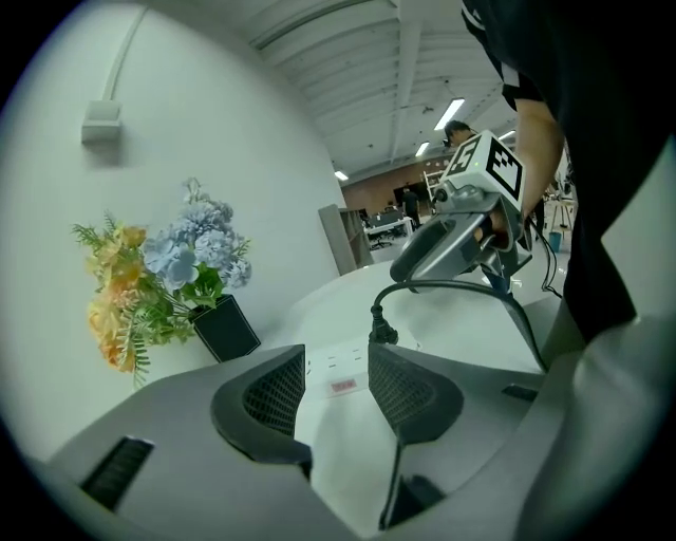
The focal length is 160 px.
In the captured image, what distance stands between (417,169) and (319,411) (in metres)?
5.198

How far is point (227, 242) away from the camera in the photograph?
0.585ft

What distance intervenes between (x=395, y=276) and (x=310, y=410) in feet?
0.643

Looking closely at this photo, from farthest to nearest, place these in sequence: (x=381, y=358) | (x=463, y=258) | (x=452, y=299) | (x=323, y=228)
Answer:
(x=323, y=228) → (x=452, y=299) → (x=463, y=258) → (x=381, y=358)

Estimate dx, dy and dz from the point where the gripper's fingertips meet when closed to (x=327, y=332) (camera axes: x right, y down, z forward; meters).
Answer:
(-0.021, 0.065, 0.175)

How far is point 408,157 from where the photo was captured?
3.688 metres

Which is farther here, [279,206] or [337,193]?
[337,193]

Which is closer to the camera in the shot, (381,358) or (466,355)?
(381,358)

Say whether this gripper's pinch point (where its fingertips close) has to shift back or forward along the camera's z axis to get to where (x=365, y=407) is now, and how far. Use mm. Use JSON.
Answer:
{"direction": "forward", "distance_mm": 25}

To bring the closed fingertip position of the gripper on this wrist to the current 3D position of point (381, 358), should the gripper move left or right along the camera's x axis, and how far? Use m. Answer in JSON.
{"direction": "right", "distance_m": 0.018}

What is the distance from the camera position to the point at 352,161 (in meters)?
3.426

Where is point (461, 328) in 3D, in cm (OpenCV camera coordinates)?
(17.5, 8.2, 17.9)

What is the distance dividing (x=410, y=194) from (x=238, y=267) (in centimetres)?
438.3

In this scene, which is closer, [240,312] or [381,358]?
[381,358]

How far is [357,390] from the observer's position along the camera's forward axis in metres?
0.159

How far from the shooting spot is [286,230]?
0.689m

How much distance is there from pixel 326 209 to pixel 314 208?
8.8 centimetres

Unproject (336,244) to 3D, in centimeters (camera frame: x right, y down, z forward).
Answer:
(1.0, -17.3, 109.1)

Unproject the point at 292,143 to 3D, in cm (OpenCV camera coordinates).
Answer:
(-28.5, -84.1, 87.2)

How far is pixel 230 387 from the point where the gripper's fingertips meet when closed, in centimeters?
8.1

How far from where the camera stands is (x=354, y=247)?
56.37 inches

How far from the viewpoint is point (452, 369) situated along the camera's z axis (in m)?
0.050

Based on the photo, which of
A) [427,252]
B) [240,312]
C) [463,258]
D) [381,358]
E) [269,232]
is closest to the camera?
[381,358]

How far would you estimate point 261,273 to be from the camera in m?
0.516

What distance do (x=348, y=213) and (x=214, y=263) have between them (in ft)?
4.248

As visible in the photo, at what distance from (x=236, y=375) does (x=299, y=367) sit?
49 millimetres

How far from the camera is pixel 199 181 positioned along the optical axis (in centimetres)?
33.4
